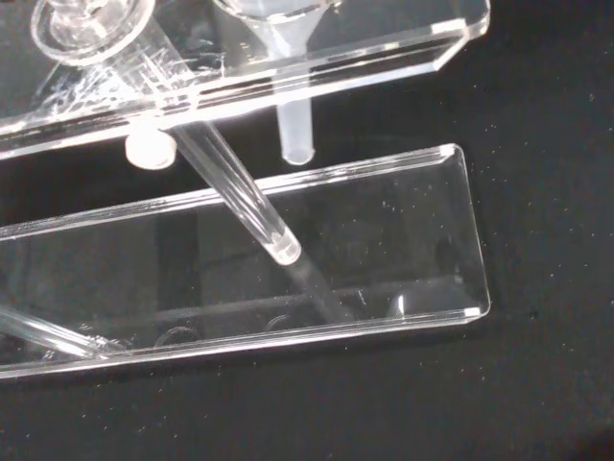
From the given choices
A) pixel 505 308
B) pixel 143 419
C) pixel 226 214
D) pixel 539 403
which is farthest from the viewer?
pixel 226 214

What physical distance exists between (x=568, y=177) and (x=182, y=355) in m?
0.222

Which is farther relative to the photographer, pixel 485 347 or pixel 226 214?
pixel 226 214

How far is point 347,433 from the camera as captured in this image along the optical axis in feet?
0.914

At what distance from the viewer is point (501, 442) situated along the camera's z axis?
26.0cm

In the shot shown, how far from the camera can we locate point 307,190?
13.27 inches

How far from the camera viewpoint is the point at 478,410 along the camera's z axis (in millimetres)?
268

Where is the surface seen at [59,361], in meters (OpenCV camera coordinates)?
(-0.141, 0.074, 0.335)

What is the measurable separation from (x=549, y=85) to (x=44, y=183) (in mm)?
321

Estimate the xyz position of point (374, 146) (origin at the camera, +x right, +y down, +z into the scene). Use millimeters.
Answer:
(38, -49, 339)

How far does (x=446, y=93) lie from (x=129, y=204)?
20.4 centimetres

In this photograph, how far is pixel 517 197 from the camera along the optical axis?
0.305m

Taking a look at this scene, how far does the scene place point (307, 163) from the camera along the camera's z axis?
1.133ft

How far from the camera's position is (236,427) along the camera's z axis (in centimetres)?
29.4

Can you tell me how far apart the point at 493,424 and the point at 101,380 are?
0.674 ft

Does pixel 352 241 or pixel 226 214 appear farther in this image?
pixel 226 214

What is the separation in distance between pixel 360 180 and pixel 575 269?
0.119 meters

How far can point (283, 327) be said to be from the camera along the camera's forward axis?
0.308 m

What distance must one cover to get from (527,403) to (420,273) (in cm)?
7.8

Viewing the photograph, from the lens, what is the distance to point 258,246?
33.0 centimetres

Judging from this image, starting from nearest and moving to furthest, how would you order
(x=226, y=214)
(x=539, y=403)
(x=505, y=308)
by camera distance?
1. (x=539, y=403)
2. (x=505, y=308)
3. (x=226, y=214)

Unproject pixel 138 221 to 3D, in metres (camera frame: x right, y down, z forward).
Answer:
(-0.105, -0.006, 0.360)
